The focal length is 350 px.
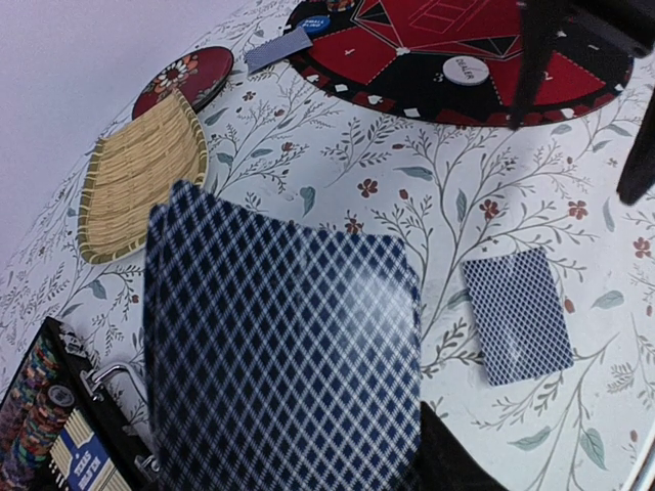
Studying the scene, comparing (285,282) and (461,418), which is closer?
(285,282)

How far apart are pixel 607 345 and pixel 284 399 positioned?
0.226 m

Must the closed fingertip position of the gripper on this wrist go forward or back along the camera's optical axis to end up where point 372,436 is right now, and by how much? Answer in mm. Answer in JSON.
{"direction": "back", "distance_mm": 29}

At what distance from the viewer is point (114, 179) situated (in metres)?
0.345

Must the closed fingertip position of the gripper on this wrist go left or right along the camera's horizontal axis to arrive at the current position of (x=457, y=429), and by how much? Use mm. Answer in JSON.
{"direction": "right", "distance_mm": 80}

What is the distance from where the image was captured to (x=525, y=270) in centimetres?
21.0

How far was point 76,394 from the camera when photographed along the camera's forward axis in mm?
212

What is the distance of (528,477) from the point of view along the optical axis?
0.152 meters

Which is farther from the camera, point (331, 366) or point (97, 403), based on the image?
point (97, 403)

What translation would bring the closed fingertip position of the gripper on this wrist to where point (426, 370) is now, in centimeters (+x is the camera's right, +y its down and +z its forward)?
(6.3, 2.9, 10.7)

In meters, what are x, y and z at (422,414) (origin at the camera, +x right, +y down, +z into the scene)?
(0.025, 0.045, 0.080)

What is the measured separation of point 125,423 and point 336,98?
35.3 cm

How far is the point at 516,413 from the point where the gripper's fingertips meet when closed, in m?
0.150

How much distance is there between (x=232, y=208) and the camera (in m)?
0.066

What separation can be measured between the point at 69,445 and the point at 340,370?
29.3 cm

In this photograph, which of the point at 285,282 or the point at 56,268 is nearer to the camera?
the point at 285,282

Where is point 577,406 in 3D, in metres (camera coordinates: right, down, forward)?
(0.158, 0.103, 0.161)

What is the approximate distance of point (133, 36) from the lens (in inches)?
16.13

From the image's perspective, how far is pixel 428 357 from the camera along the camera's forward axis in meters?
0.204

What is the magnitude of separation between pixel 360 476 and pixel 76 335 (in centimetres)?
34.8

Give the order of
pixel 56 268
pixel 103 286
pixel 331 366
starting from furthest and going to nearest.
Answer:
1. pixel 56 268
2. pixel 103 286
3. pixel 331 366

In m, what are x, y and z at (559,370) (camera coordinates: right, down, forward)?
(0.148, 0.082, 0.175)

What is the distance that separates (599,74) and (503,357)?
12.60 inches

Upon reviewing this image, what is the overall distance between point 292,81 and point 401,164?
6.96 inches

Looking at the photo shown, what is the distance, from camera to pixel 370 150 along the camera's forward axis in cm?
28.8

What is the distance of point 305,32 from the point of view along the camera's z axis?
15.74 inches

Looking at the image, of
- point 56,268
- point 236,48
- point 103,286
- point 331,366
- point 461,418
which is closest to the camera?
point 331,366
